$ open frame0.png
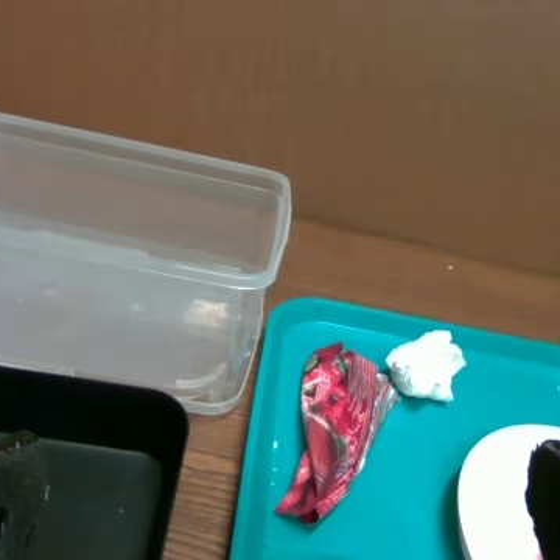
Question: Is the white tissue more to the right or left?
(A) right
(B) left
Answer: (A) right

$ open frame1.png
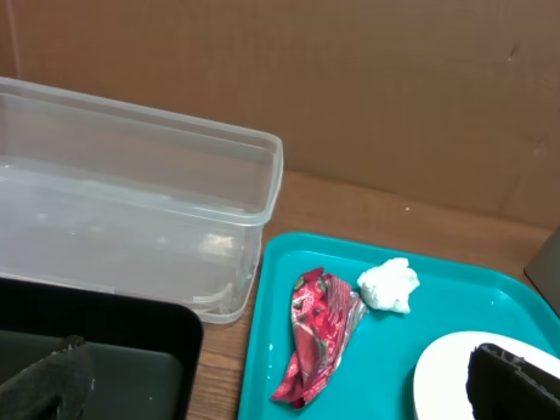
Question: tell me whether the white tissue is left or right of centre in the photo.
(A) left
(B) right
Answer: (B) right

